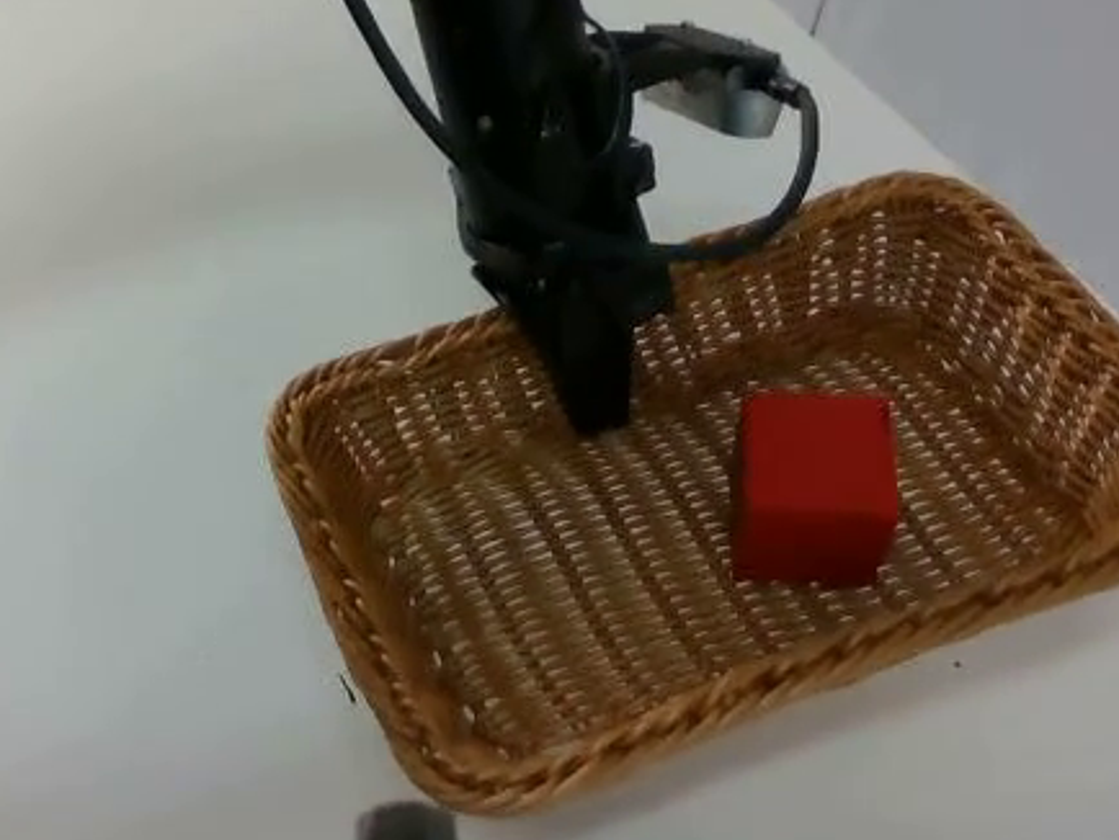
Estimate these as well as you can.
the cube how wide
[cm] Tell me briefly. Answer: The cube is roughly 6.0 cm across.
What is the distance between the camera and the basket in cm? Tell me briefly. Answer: The depth of the basket is 62.6 cm.
